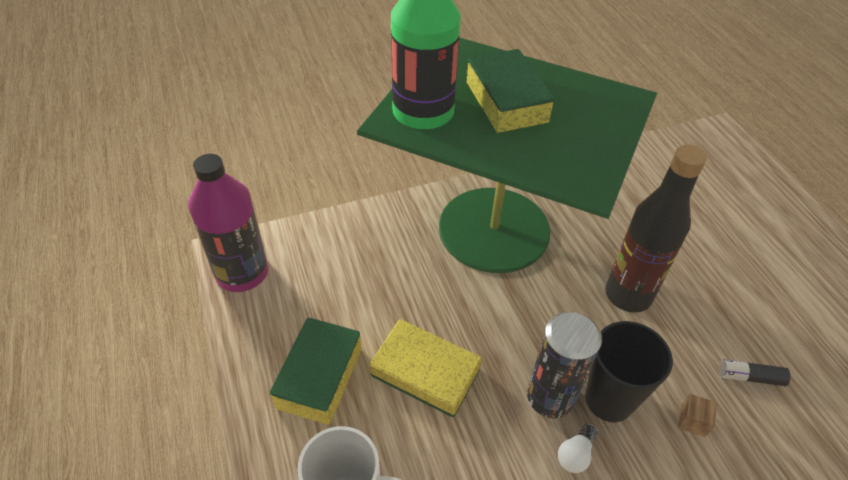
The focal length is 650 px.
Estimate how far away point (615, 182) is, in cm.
65.0
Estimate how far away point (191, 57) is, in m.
2.245
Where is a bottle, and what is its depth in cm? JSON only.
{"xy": [655, 234], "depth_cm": 68.9}
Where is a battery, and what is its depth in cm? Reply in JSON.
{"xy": [754, 372], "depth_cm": 72.0}
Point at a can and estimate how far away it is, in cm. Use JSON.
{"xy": [563, 363], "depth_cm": 61.1}
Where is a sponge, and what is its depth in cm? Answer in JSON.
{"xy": [316, 370], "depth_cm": 69.0}
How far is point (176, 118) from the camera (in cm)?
203.2
